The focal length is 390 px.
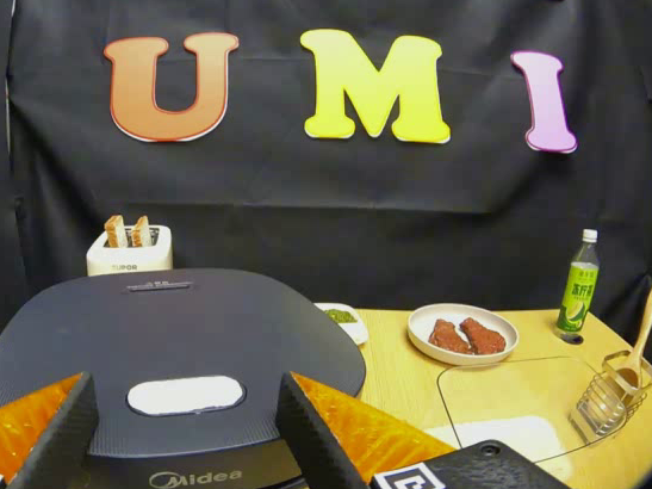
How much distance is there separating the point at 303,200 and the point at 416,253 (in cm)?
29.2

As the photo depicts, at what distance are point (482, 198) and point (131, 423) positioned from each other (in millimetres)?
866

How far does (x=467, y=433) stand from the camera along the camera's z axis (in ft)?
1.126

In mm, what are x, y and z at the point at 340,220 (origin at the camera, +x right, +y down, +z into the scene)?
(32, -58, 811)

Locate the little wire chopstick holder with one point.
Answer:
(603, 401)

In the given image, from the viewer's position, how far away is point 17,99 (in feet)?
2.037

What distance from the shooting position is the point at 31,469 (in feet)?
0.195

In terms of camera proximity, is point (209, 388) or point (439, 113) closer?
point (209, 388)

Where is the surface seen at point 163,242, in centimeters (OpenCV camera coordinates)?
(-23.9, -0.2, 52.7)

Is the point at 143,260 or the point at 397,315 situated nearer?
the point at 143,260

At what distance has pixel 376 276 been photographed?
85.3 cm

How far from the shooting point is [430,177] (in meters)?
0.814

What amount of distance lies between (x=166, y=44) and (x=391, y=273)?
30.22 inches

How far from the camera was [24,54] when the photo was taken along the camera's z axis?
0.597 meters

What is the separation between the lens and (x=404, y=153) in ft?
2.617

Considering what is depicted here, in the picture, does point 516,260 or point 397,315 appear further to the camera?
point 516,260

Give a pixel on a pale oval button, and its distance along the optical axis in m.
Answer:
(185,395), 0.137 m

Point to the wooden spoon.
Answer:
[646, 326]

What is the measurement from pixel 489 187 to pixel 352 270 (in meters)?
0.391

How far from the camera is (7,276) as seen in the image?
0.684m
